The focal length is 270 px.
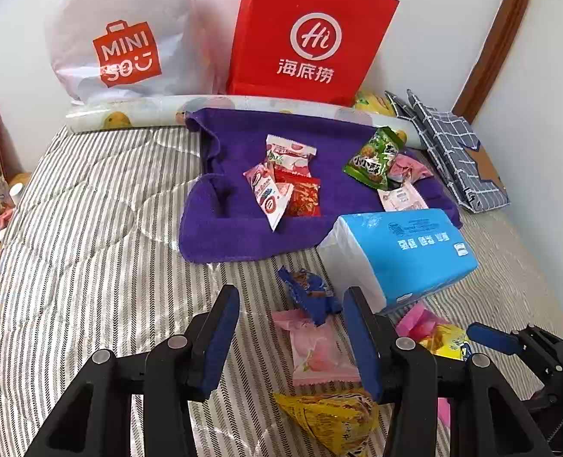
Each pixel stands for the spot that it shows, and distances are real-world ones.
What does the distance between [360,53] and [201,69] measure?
0.262m

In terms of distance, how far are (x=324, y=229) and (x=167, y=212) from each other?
0.157 metres

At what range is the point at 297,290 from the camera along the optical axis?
0.188m

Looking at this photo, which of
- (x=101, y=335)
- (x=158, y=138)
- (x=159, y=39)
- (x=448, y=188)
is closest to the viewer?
(x=101, y=335)

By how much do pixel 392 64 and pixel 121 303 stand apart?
2.266ft

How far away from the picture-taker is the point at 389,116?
1.528 feet

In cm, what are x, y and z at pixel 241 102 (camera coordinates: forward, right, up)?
(34.6, -5.9, 18.1)

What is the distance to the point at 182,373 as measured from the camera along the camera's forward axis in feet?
0.224

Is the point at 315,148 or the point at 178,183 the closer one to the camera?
the point at 178,183

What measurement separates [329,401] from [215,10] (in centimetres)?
56.2

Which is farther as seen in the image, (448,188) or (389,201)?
(448,188)

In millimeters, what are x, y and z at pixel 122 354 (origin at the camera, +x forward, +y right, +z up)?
(155, -120, -94)

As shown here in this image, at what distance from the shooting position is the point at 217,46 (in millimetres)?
402

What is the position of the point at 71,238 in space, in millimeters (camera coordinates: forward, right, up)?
(200, -207, -10)

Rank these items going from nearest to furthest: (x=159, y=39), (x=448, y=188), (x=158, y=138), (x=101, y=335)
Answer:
(x=101, y=335), (x=159, y=39), (x=158, y=138), (x=448, y=188)

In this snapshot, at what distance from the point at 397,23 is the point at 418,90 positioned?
21.7 centimetres

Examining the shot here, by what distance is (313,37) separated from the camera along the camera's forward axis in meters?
0.335

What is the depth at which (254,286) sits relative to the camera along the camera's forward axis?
223mm

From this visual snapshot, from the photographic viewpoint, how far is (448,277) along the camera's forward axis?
0.683 ft

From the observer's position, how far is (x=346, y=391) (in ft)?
0.548

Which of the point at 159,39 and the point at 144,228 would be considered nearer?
the point at 144,228

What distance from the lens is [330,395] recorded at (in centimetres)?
15.0

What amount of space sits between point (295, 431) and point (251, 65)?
458 mm
